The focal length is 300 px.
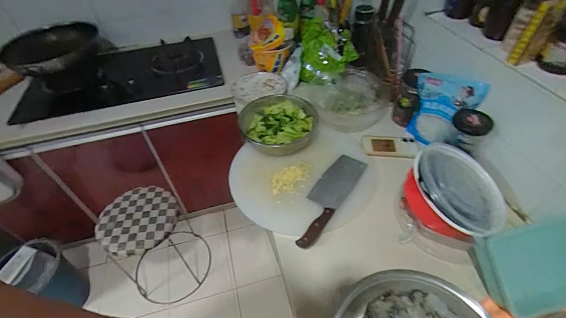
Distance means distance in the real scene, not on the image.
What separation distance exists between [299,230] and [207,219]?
3.187 ft

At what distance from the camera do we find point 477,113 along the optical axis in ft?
2.174

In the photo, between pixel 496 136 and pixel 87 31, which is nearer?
pixel 496 136

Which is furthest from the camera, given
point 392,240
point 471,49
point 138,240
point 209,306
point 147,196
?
point 209,306

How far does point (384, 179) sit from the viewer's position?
0.723m

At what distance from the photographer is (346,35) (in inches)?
36.49

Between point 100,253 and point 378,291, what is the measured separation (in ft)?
4.531

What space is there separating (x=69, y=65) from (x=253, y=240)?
102.5 cm

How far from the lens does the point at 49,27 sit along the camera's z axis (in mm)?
1109

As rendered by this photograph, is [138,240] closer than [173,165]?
Yes

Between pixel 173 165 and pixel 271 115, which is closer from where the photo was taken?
pixel 271 115

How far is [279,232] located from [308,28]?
0.645 m

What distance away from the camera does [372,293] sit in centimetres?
51.7

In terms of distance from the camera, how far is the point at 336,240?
643mm

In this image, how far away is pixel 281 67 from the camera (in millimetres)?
1038

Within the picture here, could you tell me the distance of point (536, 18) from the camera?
0.538 m

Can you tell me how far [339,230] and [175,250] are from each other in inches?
40.22

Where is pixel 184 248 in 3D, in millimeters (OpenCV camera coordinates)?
(-472, 430, 1412)

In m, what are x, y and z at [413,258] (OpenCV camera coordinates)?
(0.270, 0.207, 0.611)

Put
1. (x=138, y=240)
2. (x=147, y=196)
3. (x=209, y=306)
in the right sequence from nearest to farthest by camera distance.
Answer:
(x=138, y=240) → (x=147, y=196) → (x=209, y=306)

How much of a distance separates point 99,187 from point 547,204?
61.54 inches

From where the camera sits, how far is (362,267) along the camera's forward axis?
2.021 feet

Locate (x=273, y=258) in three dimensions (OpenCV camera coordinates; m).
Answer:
(-0.046, 0.467, 1.384)
